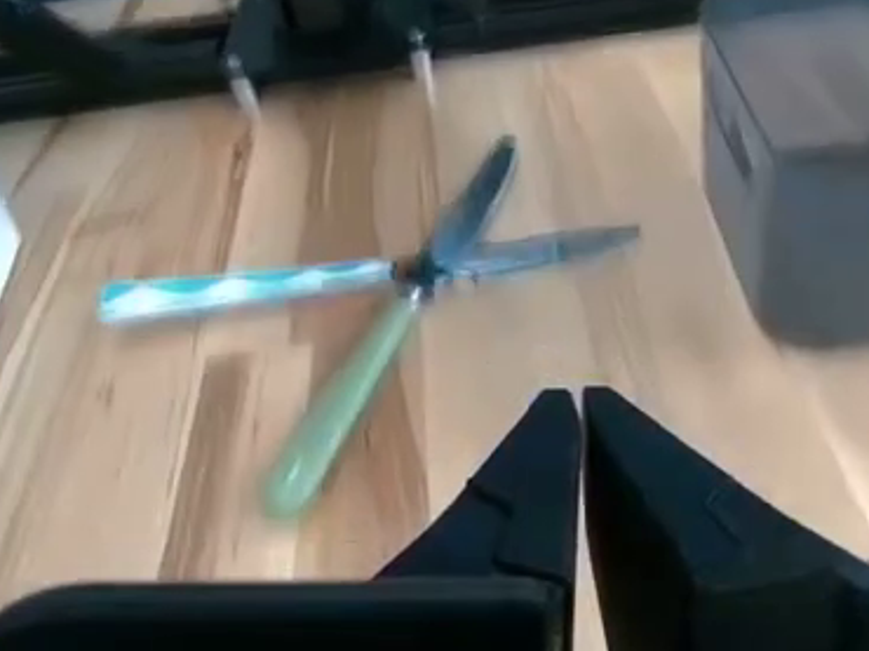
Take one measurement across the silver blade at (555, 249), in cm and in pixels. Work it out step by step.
Actual span ≈ 8.1 cm
Opposite edges: (451, 266), (634, 238)
Span in the image = √((634 - 451)² + (266 - 238)²) = 185 px
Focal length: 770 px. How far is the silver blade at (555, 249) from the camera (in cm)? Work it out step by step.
Depth = focal length · actual span / span in the image = 770 · 8.1 / 185 = 33.7 cm
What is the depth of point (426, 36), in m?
0.452
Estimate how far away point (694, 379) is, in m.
0.278
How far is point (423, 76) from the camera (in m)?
0.449
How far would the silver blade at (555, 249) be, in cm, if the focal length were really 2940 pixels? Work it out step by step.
Depth = focal length · actual span / span in the image = 2940 · 8.1 / 185 = 128.7 cm
